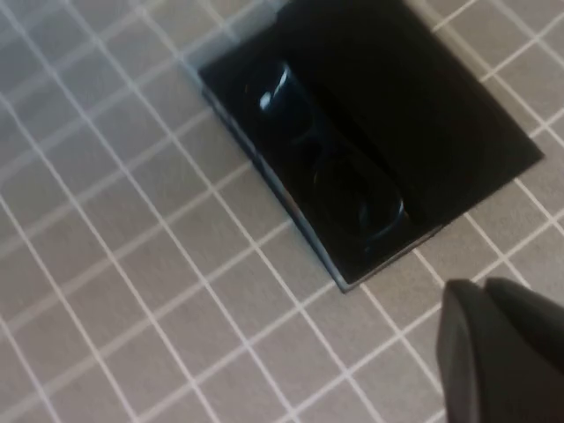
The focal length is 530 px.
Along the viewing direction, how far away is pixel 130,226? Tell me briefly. In this image, the depth of pixel 130,226 is roughly 34.0 centimeters.
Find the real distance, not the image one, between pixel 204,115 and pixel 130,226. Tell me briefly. A straight line from pixel 204,115 to pixel 130,226 would be 8.8 centimeters long.
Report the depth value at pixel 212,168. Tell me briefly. Seen from the camera, pixel 212,168 lies at a depth of 34.6 centimeters.
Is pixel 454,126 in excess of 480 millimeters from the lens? No.
